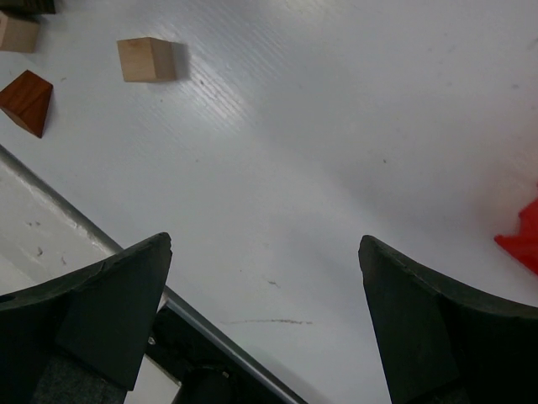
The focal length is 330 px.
<question>A vertical partition drawn in the image halfway between the reddish-brown block near (x=26, y=102) and the tan cube near (x=146, y=58) splits the picture in two. Which part holds the tan cube near (x=146, y=58): left or right?</question>
<answer>right</answer>
<question>Does a tool sliding straight from the tan cube near (x=146, y=58) to the reddish-brown block near (x=26, y=102) move toward the image's right edge?</question>
<answer>no</answer>
